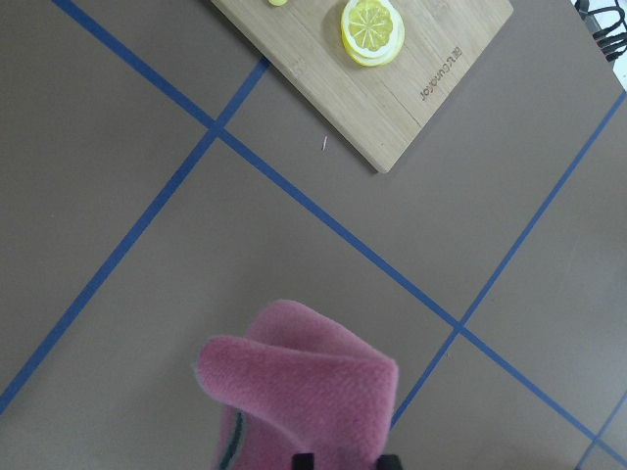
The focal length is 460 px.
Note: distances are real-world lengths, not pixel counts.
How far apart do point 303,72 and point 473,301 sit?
1.175 feet

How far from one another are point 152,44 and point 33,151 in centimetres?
13.4

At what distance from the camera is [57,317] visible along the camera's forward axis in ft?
1.337

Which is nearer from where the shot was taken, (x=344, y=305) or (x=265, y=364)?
(x=265, y=364)

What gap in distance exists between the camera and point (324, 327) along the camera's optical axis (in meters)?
0.211

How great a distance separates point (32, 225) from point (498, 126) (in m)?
0.504

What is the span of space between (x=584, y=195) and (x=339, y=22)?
42.5 cm

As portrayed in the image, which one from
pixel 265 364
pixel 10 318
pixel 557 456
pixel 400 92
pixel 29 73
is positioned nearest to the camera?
pixel 265 364

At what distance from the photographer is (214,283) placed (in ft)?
1.494

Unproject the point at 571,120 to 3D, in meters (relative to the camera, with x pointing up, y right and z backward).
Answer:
(0.152, 0.336, -0.593)

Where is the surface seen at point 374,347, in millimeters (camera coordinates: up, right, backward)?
(-131, 73, -545)

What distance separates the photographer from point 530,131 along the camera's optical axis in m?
0.570

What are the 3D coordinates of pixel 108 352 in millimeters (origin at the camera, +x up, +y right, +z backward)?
(-109, -194, -430)

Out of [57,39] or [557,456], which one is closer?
[57,39]

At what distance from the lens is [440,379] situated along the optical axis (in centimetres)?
59.5

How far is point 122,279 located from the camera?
0.422 meters

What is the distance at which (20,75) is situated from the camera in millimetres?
362

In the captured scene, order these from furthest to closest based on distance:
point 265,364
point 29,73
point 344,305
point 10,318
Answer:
point 344,305
point 10,318
point 29,73
point 265,364

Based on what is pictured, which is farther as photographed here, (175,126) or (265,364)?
(175,126)

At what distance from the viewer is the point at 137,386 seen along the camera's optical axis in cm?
44.7

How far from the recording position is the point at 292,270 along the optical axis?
0.485 meters

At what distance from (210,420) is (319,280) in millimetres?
188

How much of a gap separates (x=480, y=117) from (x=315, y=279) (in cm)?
27.3
